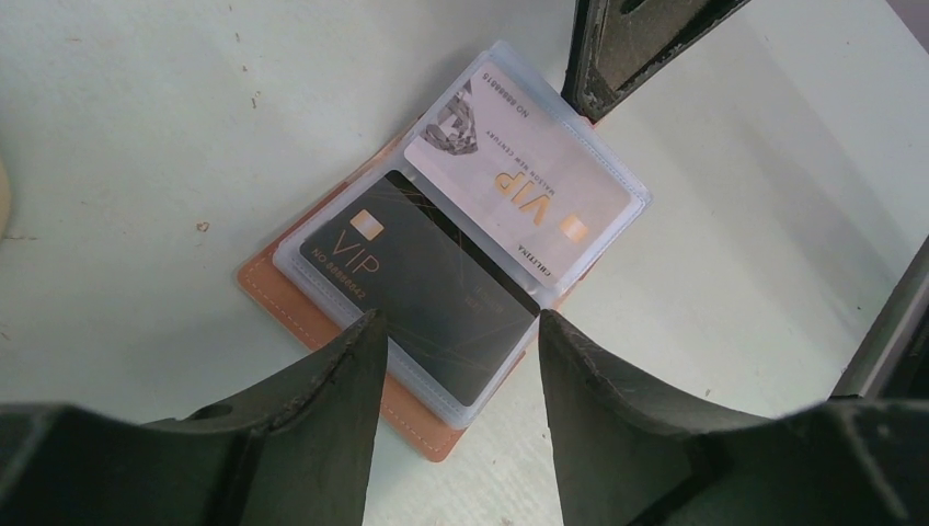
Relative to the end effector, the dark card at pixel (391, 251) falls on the left.
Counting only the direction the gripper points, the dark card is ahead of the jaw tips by 0.04 meters.
